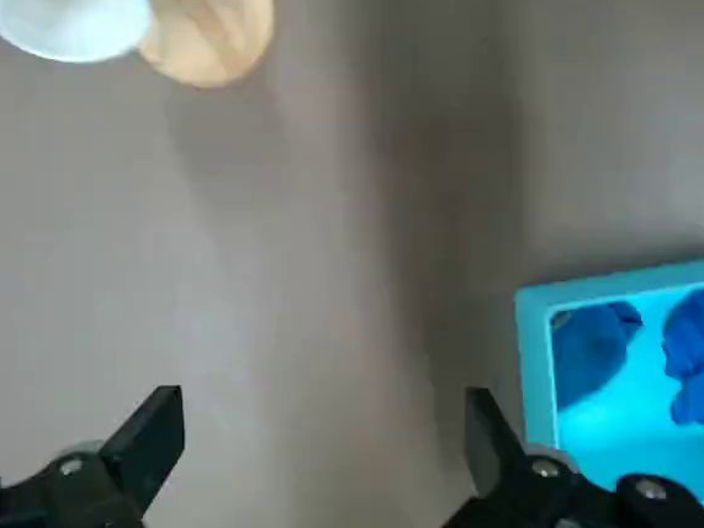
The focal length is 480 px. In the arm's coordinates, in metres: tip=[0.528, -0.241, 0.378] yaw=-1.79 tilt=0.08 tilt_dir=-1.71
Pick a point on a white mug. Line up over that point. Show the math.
White mug: pixel (72, 4)
Where the gripper would land: (324, 243)
Offset right in the picture ≈ -0.170 m
Offset up in the picture ≈ 0.189 m
Picture right, in the arm's axes = (cos(yaw), sin(yaw)) = (cos(-1.79), sin(-1.79)) = (-0.217, -0.976)
Picture up, in the arm's axes = (-sin(yaw), cos(yaw)) = (0.976, -0.217)
Move = offset right × picture right + offset up × picture up = -0.170 × (-0.217, -0.976) + 0.189 × (0.976, -0.217) = (0.221, 0.125) m
Goal = tip + move = (0.528, -0.241) + (0.221, 0.125) = (0.749, -0.116) m
Distance to move = √(0.221² + 0.125²) = 0.254 m
Lined up already (within 0.02 m)? 0.254 ≥ 0.02, so no
